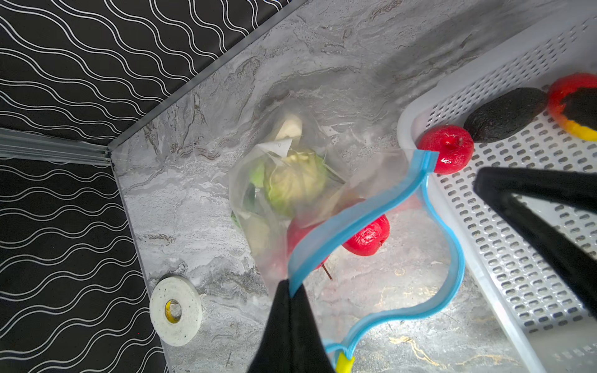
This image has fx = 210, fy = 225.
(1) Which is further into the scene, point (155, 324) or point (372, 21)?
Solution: Of the pair point (155, 324) and point (372, 21), the one farther out is point (155, 324).
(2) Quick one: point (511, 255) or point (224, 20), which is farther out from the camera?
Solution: Seen from the camera, of point (224, 20) and point (511, 255) the further one is point (224, 20).
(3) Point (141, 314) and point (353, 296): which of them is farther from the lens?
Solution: In this photo, of point (141, 314) and point (353, 296), the more distant one is point (141, 314).
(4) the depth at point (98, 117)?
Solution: From the viewpoint of this photo, point (98, 117) is 45.7 cm away.
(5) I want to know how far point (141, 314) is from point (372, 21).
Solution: As the crow flies, point (141, 314) to point (372, 21) is 72.4 cm.
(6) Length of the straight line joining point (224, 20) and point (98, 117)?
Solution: The distance from point (224, 20) to point (98, 117) is 34.3 cm.
